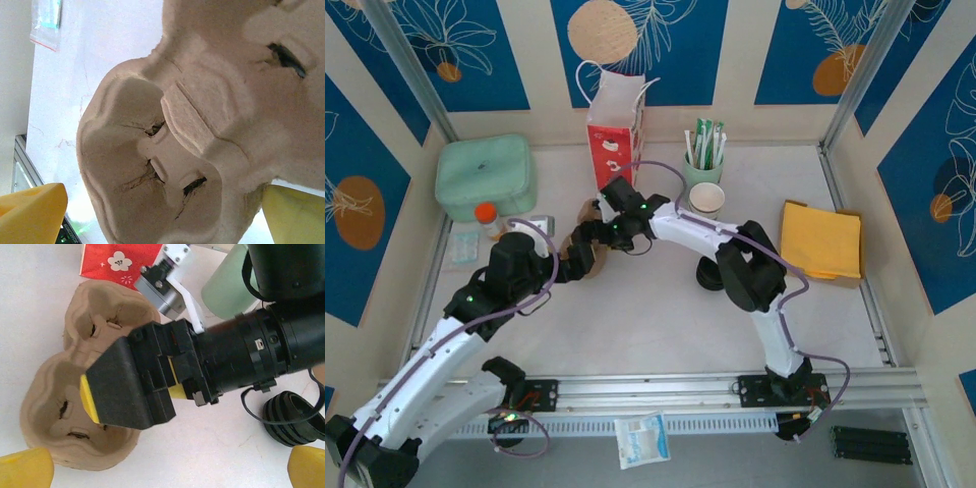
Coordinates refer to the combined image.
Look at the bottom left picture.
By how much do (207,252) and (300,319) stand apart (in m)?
0.522

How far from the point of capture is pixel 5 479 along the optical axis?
0.070 metres

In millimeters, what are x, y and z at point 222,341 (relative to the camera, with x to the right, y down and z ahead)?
(43, -18, 171)

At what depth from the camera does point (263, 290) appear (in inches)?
5.98

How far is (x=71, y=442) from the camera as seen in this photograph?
20.0 centimetres

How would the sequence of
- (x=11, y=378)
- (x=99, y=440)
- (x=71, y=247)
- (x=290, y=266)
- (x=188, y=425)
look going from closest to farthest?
(x=290, y=266), (x=99, y=440), (x=11, y=378), (x=188, y=425), (x=71, y=247)

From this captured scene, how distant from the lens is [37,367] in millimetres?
303

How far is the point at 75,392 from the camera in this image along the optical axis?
25.1cm

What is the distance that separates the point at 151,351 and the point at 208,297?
378 mm

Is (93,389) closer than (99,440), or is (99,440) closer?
(93,389)

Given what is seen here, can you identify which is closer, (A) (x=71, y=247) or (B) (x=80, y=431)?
(B) (x=80, y=431)

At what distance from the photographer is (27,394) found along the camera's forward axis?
0.204 meters

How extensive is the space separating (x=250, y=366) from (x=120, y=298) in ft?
0.647

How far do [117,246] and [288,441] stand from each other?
400 mm

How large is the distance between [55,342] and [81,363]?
0.378ft

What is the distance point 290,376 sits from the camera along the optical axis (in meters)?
0.499

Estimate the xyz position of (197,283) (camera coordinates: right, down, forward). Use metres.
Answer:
(0.077, -0.181, 0.523)

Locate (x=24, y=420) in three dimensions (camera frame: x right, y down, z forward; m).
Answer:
(-0.113, 0.045, 0.192)

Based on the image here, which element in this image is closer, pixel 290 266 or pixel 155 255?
pixel 290 266

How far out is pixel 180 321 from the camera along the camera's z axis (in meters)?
0.157

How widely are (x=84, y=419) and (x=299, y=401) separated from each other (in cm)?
35.6

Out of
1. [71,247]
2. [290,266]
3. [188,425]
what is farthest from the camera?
[71,247]

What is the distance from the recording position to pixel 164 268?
0.192 metres
